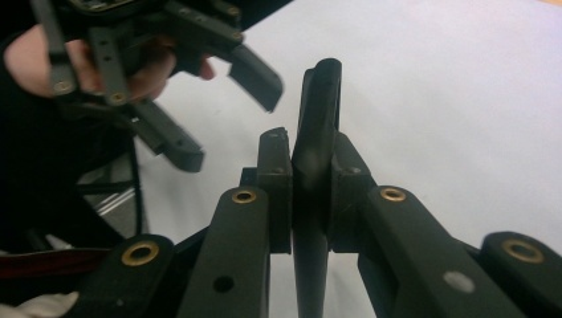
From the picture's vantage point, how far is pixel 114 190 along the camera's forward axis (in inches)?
51.98

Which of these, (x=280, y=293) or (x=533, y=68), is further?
(x=533, y=68)

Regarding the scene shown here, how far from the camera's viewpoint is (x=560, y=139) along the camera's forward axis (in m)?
0.226

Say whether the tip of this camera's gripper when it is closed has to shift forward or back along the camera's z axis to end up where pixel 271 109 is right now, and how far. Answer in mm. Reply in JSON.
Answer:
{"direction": "forward", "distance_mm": 70}

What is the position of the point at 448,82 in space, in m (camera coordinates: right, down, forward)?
(0.172, -0.078, 0.292)

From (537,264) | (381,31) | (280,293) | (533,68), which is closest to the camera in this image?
(537,264)

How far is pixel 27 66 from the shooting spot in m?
0.201

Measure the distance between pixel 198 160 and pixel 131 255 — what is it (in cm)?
8.3

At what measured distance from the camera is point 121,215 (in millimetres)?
1314

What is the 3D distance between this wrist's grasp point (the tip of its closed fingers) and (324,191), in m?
0.032

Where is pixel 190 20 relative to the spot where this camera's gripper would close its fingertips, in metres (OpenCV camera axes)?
(-0.061, -0.086, 0.053)

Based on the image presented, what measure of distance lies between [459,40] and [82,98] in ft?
1.185

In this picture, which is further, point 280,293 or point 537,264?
point 280,293

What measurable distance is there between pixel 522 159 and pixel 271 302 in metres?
0.231

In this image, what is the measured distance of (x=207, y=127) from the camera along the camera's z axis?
38.3 centimetres

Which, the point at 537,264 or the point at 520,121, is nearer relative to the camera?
the point at 537,264

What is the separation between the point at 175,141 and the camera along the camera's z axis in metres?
0.132

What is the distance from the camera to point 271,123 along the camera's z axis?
347 mm

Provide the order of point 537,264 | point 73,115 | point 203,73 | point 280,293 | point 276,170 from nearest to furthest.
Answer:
point 537,264 → point 276,170 → point 73,115 → point 203,73 → point 280,293

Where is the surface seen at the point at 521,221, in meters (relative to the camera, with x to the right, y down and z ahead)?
(0.172, 0.045, 0.204)

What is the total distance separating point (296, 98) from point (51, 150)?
250mm

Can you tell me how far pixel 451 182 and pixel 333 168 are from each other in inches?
7.97

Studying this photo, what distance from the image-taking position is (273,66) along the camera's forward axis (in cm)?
40.9

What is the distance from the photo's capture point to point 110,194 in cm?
132.1

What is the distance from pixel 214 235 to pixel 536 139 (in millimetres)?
282

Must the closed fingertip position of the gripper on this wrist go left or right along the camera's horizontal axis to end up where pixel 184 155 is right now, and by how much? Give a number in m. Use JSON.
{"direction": "left", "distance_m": 0.053}

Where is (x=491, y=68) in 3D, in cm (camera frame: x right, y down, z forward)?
(21.0, -9.0, 28.5)
